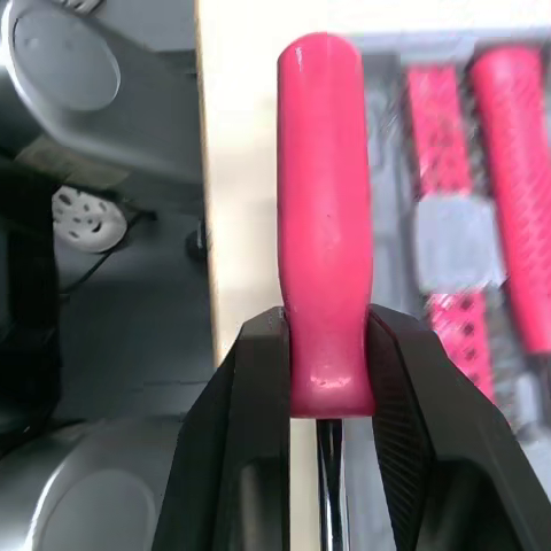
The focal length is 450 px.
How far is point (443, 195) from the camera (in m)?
0.14
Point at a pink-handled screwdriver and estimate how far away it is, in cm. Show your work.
Pixel: (324, 217)
Opposite edges: (282, 292), (370, 291)
Span in pixels = sqrt((370 - 282)^2 + (292 - 291)^2) = 88 px
True span ≈ 1.8 cm
Distance from the camera = focal length * true span / span in pixels = 450 * 1.8 / 88 = 9.2 cm
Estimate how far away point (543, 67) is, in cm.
15.4
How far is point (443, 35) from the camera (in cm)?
15.1
